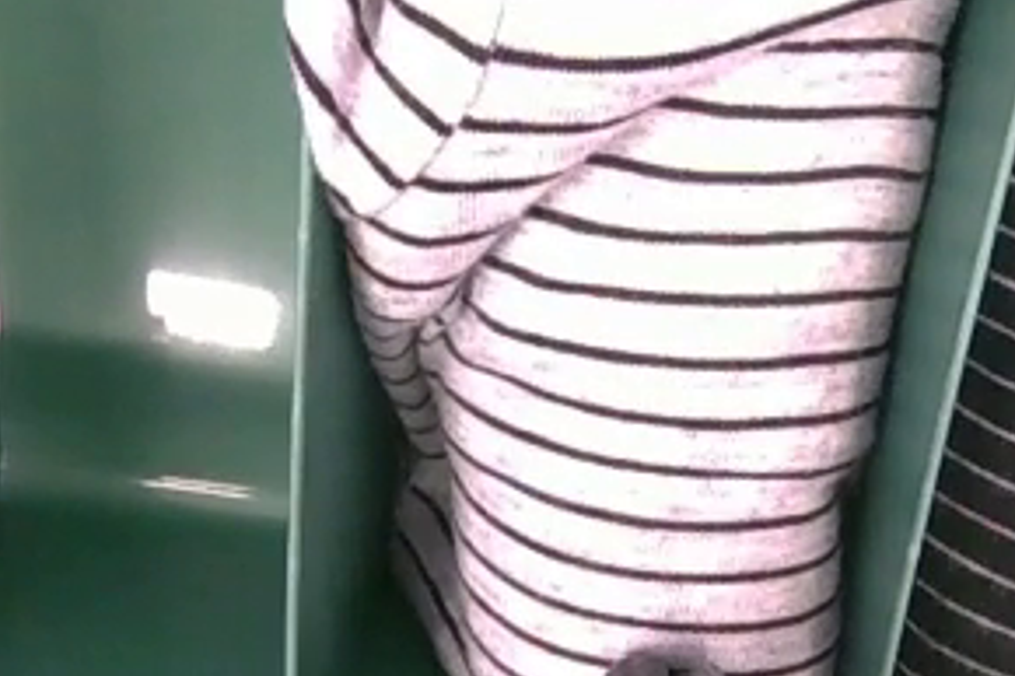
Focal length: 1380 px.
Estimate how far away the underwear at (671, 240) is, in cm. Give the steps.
Real size ≈ 5.6 cm
Edge pixels: (319, 176), (901, 282)
Size in the image = √((901 − 319)² + (282 − 176)²) = 592 px
Distance from the camera = focal length × real size ÷ size in the image = 1380 × 5.6 ÷ 592 = 13.1 cm
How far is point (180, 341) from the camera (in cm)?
19.3
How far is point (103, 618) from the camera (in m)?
0.177
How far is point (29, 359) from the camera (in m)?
0.193
